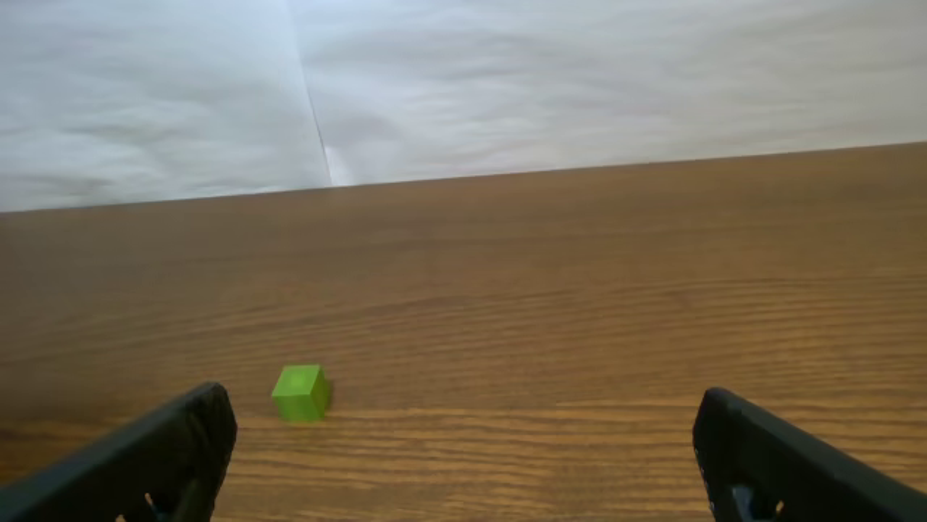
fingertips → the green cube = 9.3 inches
